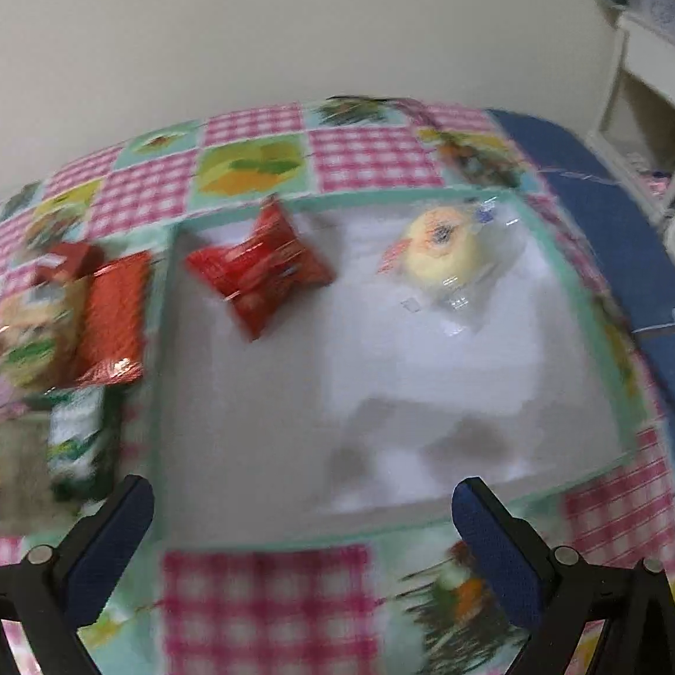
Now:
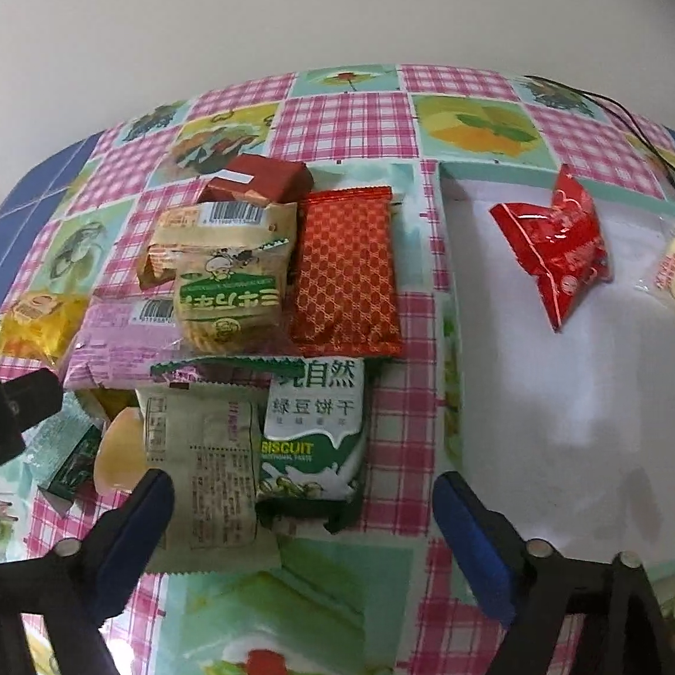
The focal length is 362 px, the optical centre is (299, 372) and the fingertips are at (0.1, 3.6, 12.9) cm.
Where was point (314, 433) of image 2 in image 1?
[71, 438]
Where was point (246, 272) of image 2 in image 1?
[38, 340]
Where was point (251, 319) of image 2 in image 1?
[38, 371]
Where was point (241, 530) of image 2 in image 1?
[45, 506]
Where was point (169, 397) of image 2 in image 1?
[3, 428]
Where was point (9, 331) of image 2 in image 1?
out of view
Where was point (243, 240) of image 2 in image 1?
[47, 314]
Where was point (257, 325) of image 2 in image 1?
[43, 374]
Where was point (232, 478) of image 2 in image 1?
[37, 472]
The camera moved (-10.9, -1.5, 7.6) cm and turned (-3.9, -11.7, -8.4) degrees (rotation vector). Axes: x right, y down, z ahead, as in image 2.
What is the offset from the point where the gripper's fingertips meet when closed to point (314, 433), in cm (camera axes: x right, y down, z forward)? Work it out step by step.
Same point in image 1: (71, 438)
Lens distortion: too large to triangulate
Depth ≈ 14.2 cm
Right of the camera = (x - centre x) × depth / focal length = (314 - 299) × 14.2 / 362 = 0.6 cm
Down from the camera = (y - centre y) × depth / focal length = (433 - 372) × 14.2 / 362 = 2.4 cm
From the fingertips = (right, down, depth) - fingertips = (0.6, 2.4, 14.2) - (0.1, 3.6, 12.9) = (0.5, -1.2, 1.3) cm
Would closing now pinch that exact spot? no
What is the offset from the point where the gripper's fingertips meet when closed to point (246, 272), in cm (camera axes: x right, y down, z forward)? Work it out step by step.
Same point in image 1: (38, 340)
Lens distortion: too large to triangulate
Depth ≈ 16.2 cm
Right of the camera ≈ -2.5 cm
Down from the camera ≈ -4.6 cm
From the fingertips = (right, down, depth) - fingertips = (-2.5, -4.6, 16.2) - (0.1, 3.6, 12.9) = (-2.6, -8.2, 3.3) cm
Would closing now pinch that exact spot? no
